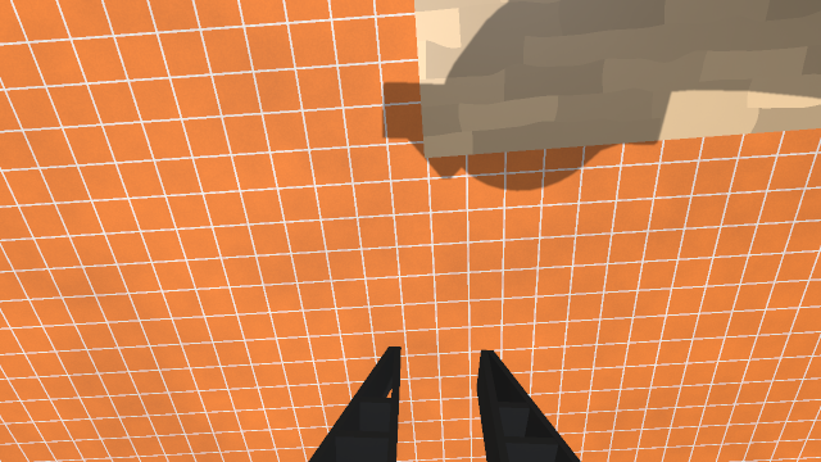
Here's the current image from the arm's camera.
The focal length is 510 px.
how far should the hand go to the side and up or down to be in front of pixel (26, 71)

0.163 m to the left and 0.065 m up to line up with pixel (26, 71).

how far should the hand go to the side and up or down to be in front of pixel (547, 153)

0.050 m to the right and 0.030 m up to line up with pixel (547, 153).

If the jaws kept going straight ahead, would they pass within 0.04 m of pixel (552, 277)?

no

Guess how far pixel (26, 71) is from the lens.

The depth is 0.202 m.

